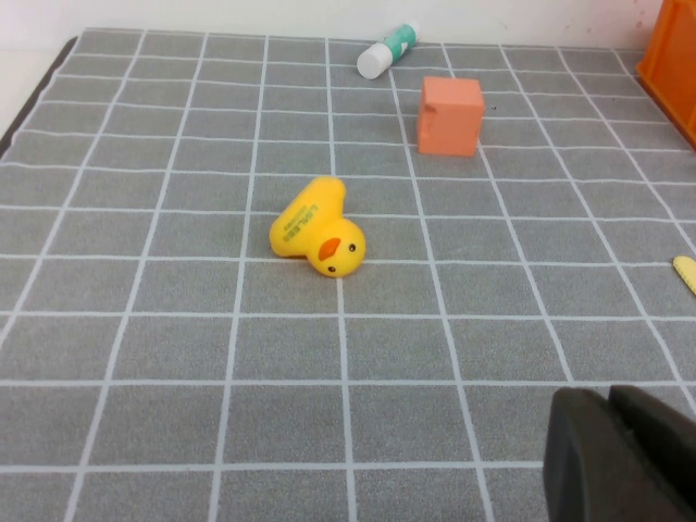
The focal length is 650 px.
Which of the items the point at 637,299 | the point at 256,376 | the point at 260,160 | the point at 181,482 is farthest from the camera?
the point at 260,160

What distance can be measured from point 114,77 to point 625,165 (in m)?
0.363

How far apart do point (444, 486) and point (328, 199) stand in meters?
0.142

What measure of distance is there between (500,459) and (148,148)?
11.24 inches

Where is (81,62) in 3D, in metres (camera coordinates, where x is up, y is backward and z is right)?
(0.158, -0.501, -0.199)

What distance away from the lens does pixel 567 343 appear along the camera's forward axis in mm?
307

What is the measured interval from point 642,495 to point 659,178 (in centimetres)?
39.0

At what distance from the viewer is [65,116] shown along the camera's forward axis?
439 mm

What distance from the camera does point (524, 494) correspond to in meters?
0.246

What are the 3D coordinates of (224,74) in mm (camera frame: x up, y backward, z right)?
(149, -500, -90)

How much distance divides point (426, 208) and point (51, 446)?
231mm

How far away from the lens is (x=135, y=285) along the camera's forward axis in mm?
320

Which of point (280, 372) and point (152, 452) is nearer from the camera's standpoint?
point (152, 452)

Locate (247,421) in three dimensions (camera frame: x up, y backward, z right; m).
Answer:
(-0.060, -0.264, -0.039)

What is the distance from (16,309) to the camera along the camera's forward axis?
0.303 metres

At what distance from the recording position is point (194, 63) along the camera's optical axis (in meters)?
0.512

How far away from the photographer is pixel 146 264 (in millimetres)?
332

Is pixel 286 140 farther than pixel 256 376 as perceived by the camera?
Yes

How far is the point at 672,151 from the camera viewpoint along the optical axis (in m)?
0.448

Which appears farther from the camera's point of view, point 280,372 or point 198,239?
point 198,239

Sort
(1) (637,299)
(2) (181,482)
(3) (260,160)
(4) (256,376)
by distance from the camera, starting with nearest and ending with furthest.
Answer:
(2) (181,482) → (4) (256,376) → (1) (637,299) → (3) (260,160)

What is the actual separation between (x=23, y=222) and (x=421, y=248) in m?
0.212

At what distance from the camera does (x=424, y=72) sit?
0.523 meters
